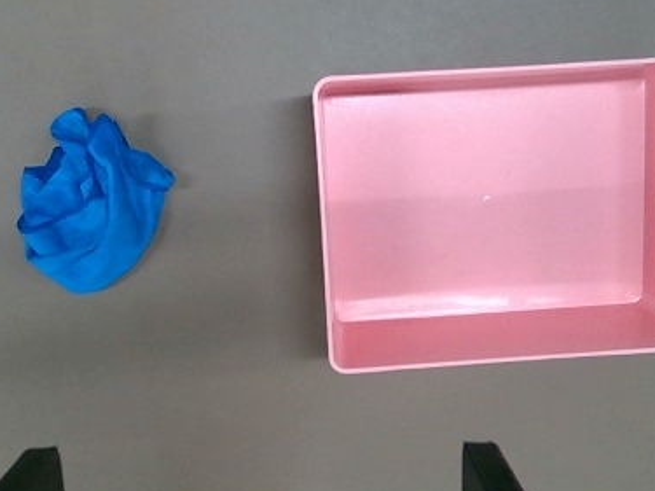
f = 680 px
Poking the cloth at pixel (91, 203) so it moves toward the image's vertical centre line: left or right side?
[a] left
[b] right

[a] left

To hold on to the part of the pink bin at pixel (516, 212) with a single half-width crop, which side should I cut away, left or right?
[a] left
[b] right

[a] left

